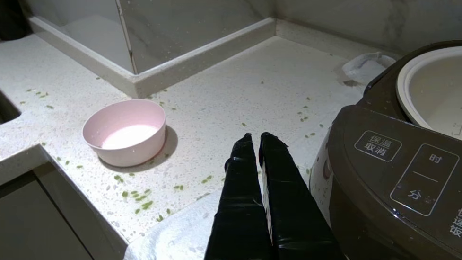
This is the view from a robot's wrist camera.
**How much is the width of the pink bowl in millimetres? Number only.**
115

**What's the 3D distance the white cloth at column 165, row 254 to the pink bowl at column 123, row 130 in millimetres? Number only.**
247

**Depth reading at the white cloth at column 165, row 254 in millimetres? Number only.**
343

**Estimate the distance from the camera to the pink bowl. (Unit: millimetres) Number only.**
505

